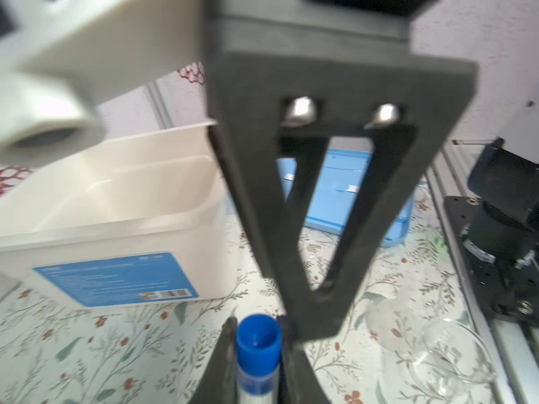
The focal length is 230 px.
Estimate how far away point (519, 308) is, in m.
0.251
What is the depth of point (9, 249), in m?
0.231
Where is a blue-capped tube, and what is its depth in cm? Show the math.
Position in the image: (258, 330)
Edges: (238, 359), (279, 359)
Span in the image = 279 − 238 = 41 px
Real span ≈ 1.3 cm
Distance from the camera = focal length × real span ÷ span in the image = 230 × 1.3 ÷ 41 = 7.3 cm
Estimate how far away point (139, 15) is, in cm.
6.4
